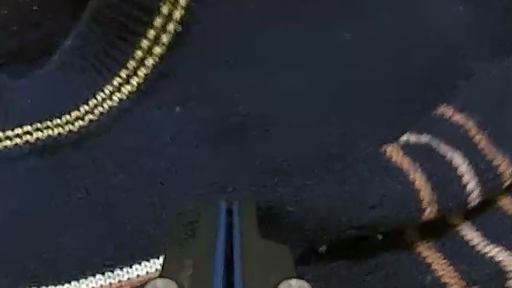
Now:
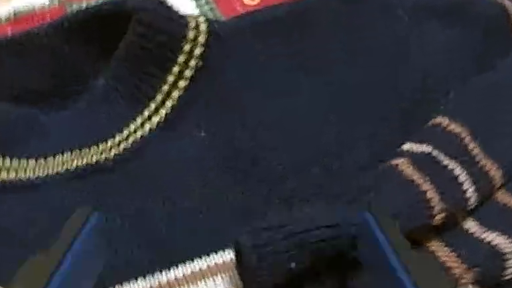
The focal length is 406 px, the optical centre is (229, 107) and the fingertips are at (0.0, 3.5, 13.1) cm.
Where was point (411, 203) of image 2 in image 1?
[397, 195]
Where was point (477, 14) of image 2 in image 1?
out of view
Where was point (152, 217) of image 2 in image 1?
[116, 202]
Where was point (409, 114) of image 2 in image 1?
[412, 99]
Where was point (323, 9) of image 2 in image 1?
out of view
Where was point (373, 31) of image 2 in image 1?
[378, 3]
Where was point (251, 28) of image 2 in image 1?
out of view
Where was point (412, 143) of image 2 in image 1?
[411, 134]
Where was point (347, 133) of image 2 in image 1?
[341, 116]
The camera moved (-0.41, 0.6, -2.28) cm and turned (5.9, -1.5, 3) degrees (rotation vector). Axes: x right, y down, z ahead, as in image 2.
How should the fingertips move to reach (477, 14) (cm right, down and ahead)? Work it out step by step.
Match in image 1: out of view, so can't triangulate
Depth by eye ≈ 19.8 cm
Right of the camera ≈ 14.3 cm
Down from the camera ≈ -5.3 cm
Offset = (right, down, depth) - fingertips = (14.3, -5.3, 19.8) - (0.0, 3.5, 13.1) = (14.3, -8.8, 6.7) cm
If I closed now, would that point be between the fingertips? no
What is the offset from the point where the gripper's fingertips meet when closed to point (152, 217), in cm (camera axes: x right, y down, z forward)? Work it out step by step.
Match in image 1: (116, 202)
Lens distortion: small
Without the rotation = (116, 202) rotated by (-5.9, 1.5, -3) degrees = (130, 252)
Shift in y = 252 - 217 = 35 px
Pixels from centre = 252 - 107 = 145 px
Depth = (focal length * move down - pixels from centre * move ahead) / shift = (406 * 0.6 - 145 * (-2.28)) / 35 = (243.6 - (-330.6)) / 35 = 574.2 / 35 = 16.4 cm
Right of the camera ≈ -3.2 cm
Down from the camera ≈ 4.6 cm
Offset = (right, down, depth) - fingertips = (-3.2, 4.6, 16.4) - (0.0, 3.5, 13.1) = (-3.2, 1.1, 3.3) cm
If I closed now, would that point be between the fingertips? no
